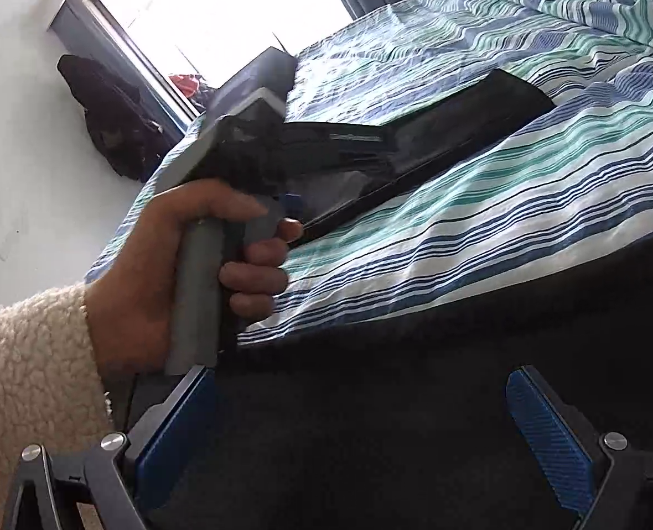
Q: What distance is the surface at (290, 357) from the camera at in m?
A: 0.23 meters.
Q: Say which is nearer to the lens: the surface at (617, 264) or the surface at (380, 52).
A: The surface at (617, 264).
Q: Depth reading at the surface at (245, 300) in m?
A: 0.19 meters.
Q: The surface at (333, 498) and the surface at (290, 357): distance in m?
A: 0.10 meters.
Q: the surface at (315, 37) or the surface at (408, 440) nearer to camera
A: The surface at (408, 440).
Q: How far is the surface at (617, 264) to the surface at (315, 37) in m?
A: 2.76 meters.
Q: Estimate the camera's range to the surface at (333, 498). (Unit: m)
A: 0.14 meters.
